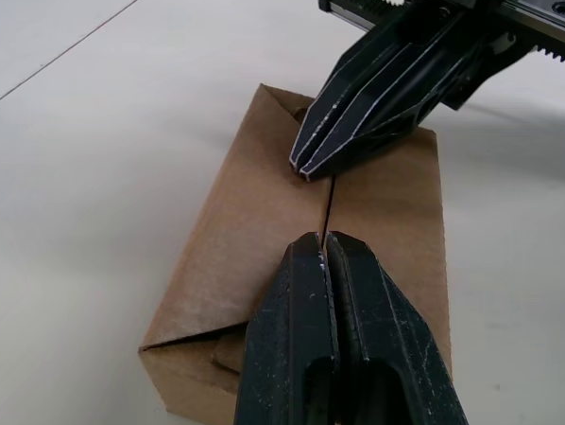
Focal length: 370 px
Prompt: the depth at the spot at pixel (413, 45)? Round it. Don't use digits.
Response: Eleven centimetres

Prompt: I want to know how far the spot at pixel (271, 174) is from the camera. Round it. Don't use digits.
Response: Eleven centimetres

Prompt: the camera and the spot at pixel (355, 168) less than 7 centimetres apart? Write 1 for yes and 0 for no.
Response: 0

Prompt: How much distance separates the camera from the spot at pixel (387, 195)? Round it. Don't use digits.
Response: Twelve centimetres

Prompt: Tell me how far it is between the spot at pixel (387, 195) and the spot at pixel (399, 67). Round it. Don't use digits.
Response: Four centimetres

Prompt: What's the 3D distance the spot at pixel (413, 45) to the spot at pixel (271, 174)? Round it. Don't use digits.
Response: Six centimetres

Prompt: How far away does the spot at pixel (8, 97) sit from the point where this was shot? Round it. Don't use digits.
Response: Twenty-three centimetres

